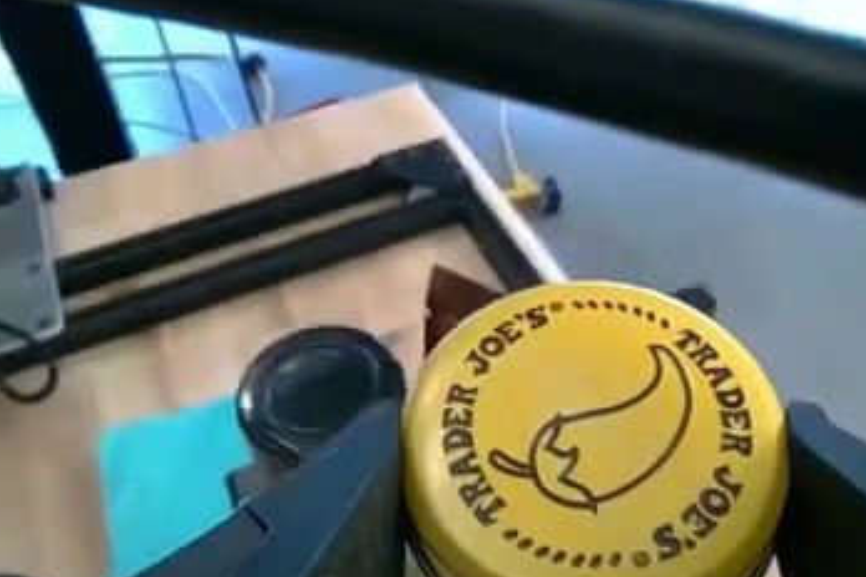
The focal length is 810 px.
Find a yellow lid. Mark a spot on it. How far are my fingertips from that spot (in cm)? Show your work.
Where the fingertips would meet: at (588, 438), depth ≈ 10.9 cm
Yellow lid: at (595, 448), depth ≈ 9.4 cm
Forward = object depth - fingertip depth = 9.4 - 10.9 = -1.5 cm
Right of the fingertips ≈ -0.1 cm
Down from the fingertips ≈ -0.1 cm
Straight-line distance = √(forward² + right² + down²) = √((-1.5)² + (-0.1)² + (-0.1)²) = 1.5 cm
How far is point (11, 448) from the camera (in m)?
0.481
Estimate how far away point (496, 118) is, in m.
2.088
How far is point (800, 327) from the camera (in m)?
1.624
